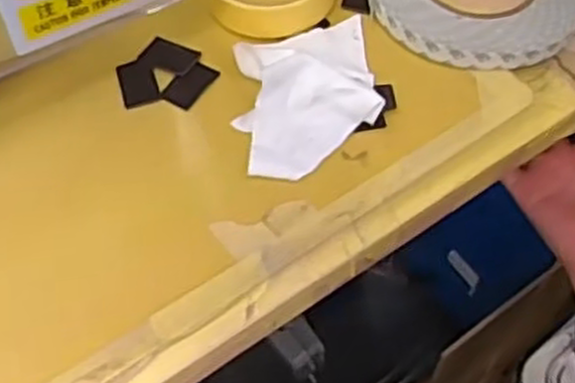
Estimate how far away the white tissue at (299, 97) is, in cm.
47.0
